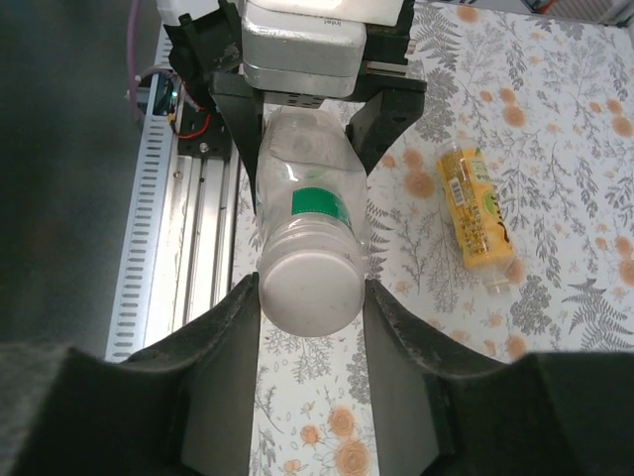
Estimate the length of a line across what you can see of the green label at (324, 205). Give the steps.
Real size ~ 2.4 cm
Opposite edges: (292, 198), (345, 210)
Size in the image = sqrt((345 - 292)**2 + (210 - 198)**2) = 54 px
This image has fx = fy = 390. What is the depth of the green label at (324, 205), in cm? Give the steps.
Depth = focal length * real size / size in the image = 390 * 2.4 / 54 = 17.3 cm
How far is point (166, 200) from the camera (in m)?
0.502
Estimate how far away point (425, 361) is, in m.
0.073
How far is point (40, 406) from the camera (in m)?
0.032
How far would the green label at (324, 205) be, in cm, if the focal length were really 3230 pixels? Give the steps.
Depth = focal length * real size / size in the image = 3230 * 2.4 / 54 = 143.6 cm
